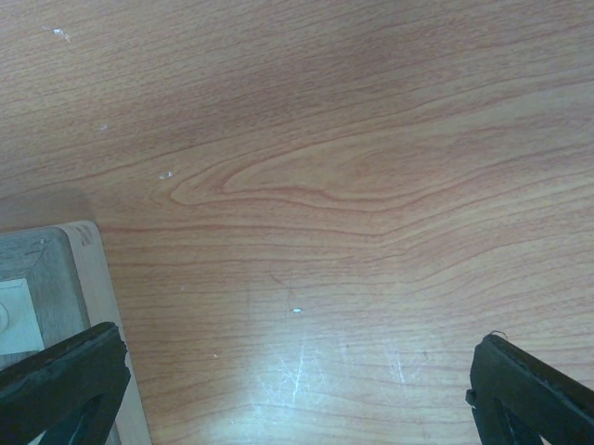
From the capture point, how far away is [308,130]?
0.532 ft

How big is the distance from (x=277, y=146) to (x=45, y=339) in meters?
0.137

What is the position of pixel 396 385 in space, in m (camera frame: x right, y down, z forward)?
(0.048, 0.079, 0.175)

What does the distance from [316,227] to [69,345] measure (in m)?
0.111

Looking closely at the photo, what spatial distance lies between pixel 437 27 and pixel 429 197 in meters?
0.072

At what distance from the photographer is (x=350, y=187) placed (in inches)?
6.46

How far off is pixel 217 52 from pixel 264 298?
11.6 cm

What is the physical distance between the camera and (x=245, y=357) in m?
0.181

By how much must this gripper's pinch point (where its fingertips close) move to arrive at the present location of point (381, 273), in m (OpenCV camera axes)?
(0.038, -0.010, 0.073)

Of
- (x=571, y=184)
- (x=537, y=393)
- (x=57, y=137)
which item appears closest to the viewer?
(x=537, y=393)

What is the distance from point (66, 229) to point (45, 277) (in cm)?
2.3

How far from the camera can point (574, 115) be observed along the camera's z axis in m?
0.150

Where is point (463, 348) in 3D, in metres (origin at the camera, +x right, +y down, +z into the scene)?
(0.078, 0.059, 0.169)

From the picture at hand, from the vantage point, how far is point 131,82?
167 millimetres

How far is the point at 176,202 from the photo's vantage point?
0.173 metres

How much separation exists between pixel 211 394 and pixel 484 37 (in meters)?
0.209

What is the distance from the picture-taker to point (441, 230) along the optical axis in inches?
6.40

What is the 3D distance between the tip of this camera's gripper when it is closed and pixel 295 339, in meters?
0.085

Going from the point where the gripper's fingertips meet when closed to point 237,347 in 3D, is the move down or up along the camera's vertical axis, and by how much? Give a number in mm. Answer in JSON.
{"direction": "down", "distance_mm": 29}

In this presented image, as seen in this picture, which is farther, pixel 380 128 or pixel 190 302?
pixel 190 302

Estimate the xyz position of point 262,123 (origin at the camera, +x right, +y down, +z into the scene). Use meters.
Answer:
(-0.016, -0.044, 0.164)

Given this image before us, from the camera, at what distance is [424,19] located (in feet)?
0.495

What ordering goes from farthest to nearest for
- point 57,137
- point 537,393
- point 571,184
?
1. point 57,137
2. point 571,184
3. point 537,393

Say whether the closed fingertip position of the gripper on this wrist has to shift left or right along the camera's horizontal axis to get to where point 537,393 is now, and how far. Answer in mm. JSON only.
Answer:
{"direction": "right", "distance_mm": 44}

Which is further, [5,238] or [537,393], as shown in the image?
[5,238]

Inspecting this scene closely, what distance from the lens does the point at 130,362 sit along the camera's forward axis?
188 millimetres
